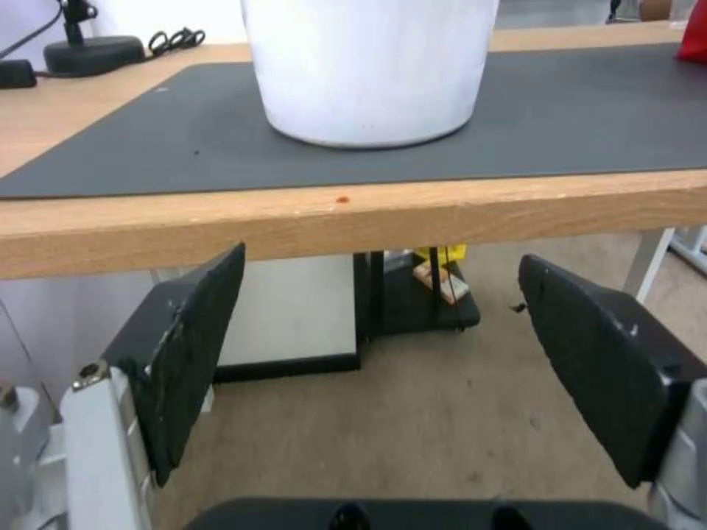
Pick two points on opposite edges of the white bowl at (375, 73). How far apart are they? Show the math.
True size ≈ 17.3 cm
Endpoints: (256, 73), (482, 73)
Apparent size = 482 - 256 = 226 px
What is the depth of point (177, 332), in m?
0.087
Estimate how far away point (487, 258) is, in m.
1.555
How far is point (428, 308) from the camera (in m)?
1.238
